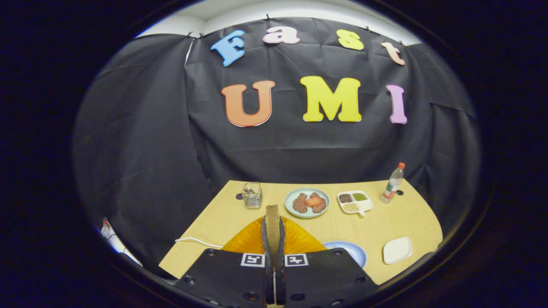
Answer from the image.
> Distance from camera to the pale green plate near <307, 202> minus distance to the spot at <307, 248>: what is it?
about 47.7 cm
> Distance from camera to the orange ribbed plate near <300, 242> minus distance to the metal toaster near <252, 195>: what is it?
about -43.9 cm
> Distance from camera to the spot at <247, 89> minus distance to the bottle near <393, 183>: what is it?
about 27.2 cm
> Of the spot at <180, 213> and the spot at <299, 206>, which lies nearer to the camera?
the spot at <299, 206>
